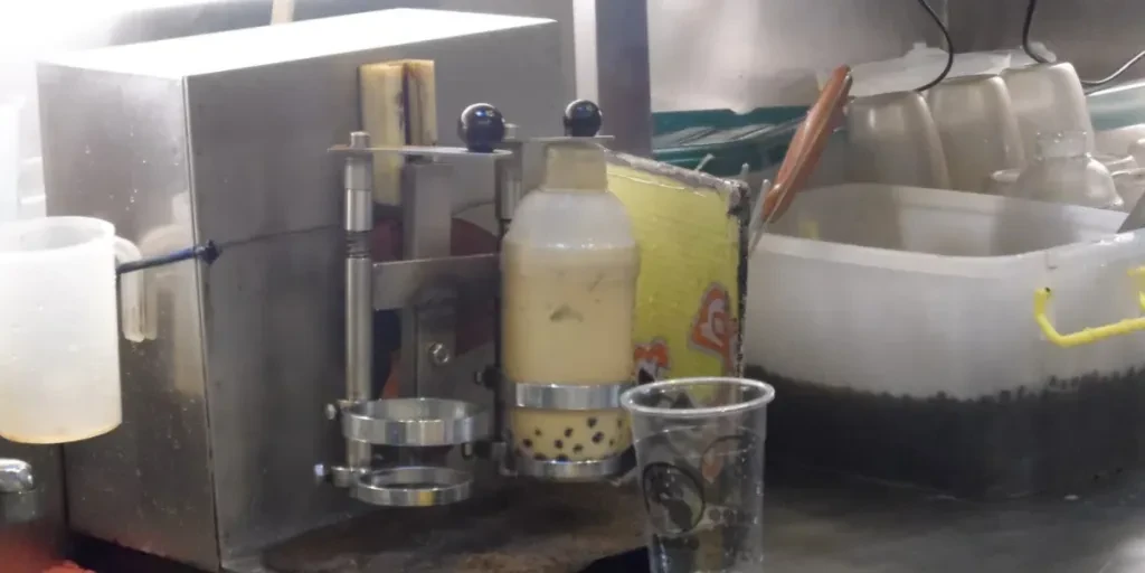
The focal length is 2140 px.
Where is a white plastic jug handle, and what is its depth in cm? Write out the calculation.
Position in the image: (133, 296)
Endpoints: (124, 238), (141, 341)
Size in pixels = sqrt((141 - 124)^2 + (341 - 238)^2) = 104 px
True size: about 7.2 cm
Depth = focal length * true size / size in pixels = 2140 * 7.2 / 104 = 148.2 cm
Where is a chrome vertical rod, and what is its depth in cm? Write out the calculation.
Position in the image: (358, 288)
Endpoints: (358, 467), (360, 132)
Size in pixels = sqrt((360 - 358)^2 + (467 - 132)^2) = 335 px
True size: about 23.3 cm
Depth = focal length * true size / size in pixels = 2140 * 23.3 / 335 = 148.8 cm
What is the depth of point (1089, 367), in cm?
168.4
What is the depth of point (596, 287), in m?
1.478
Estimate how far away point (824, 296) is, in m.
1.729
